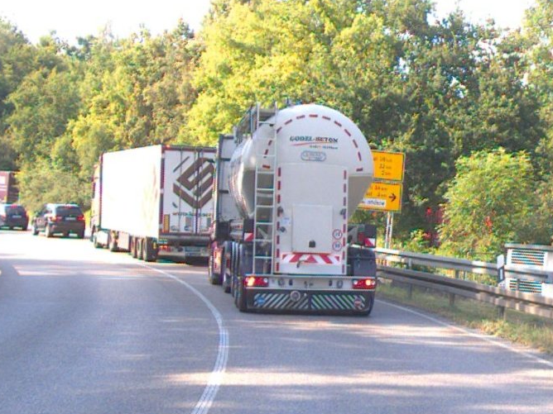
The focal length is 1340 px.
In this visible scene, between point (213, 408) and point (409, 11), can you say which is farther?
point (409, 11)

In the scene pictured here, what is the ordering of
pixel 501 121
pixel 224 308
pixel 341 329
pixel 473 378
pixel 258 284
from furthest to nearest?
1. pixel 501 121
2. pixel 224 308
3. pixel 258 284
4. pixel 341 329
5. pixel 473 378

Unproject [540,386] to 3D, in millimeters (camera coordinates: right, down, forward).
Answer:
(2734, 1783, 13707)

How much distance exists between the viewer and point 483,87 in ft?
181

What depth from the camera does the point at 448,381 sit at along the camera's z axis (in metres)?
14.0

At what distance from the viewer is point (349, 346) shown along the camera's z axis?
1790 centimetres

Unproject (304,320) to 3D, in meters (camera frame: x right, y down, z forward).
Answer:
(0.48, 1.87, 23.20)

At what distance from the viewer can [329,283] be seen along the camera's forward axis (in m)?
24.3

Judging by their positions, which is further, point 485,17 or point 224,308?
point 485,17

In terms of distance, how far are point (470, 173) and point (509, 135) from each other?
1028 cm

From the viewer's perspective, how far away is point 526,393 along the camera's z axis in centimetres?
1293

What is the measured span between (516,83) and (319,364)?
136 feet

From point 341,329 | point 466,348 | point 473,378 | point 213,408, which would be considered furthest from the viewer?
point 341,329

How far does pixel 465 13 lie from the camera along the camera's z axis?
59563 millimetres

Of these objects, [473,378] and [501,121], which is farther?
[501,121]

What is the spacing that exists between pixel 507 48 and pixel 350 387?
150 feet

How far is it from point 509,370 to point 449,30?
144 feet

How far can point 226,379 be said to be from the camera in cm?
1382

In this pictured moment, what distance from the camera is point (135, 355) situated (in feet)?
53.3

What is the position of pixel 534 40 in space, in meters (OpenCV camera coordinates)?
(11.14, -6.97, 57.39)

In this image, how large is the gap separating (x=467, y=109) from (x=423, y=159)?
11.0 ft

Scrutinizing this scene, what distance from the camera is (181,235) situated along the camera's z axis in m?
46.8

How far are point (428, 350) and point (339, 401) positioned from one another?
5.93 m
